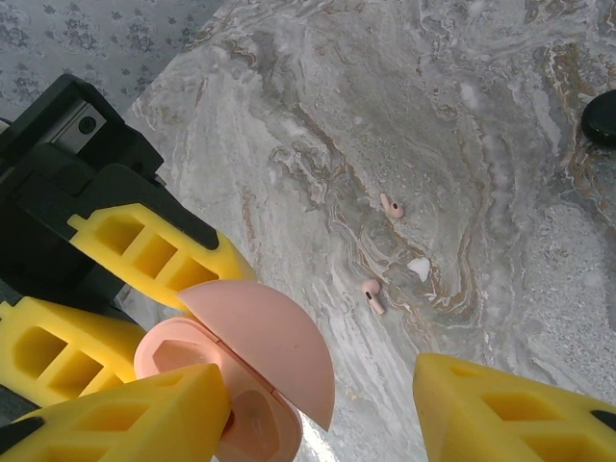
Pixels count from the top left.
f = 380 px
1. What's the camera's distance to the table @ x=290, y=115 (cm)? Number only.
45.9
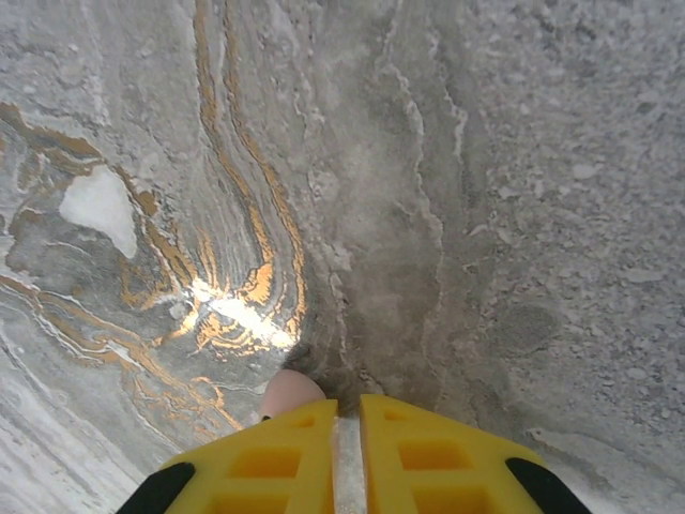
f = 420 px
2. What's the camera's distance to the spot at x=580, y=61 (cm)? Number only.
7.1
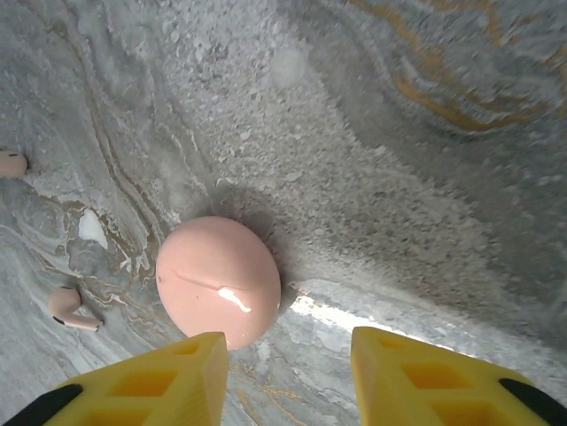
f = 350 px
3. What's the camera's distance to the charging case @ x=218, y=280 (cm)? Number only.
11.3
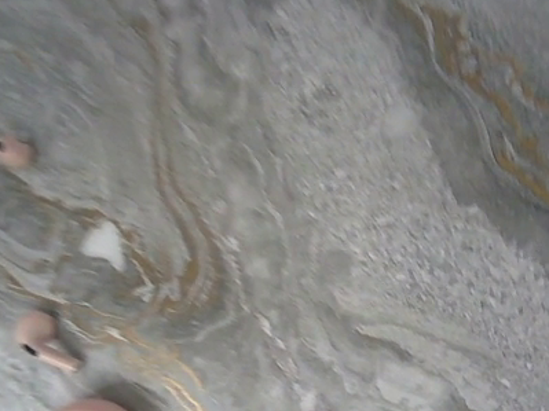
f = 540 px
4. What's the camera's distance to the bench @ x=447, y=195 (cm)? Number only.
18.4
